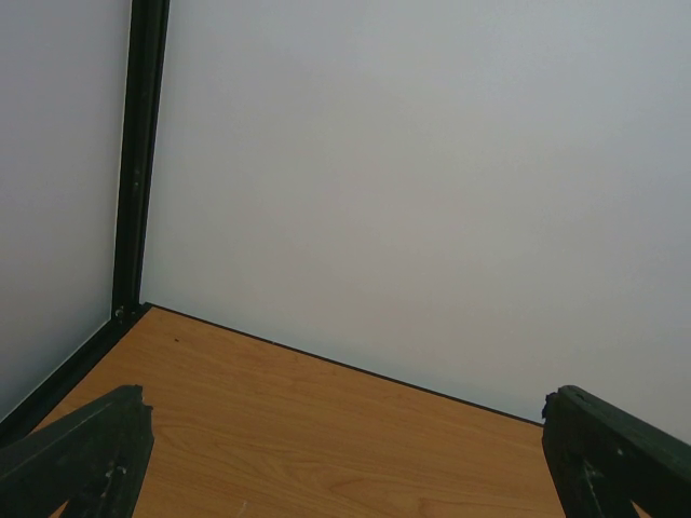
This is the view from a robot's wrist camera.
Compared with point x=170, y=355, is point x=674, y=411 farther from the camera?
yes
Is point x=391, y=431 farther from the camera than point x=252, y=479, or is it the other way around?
point x=391, y=431
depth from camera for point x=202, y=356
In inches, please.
~23 inches
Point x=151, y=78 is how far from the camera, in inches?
~20 inches
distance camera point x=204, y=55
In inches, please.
~20 inches
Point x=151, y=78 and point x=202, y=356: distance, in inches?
~14 inches
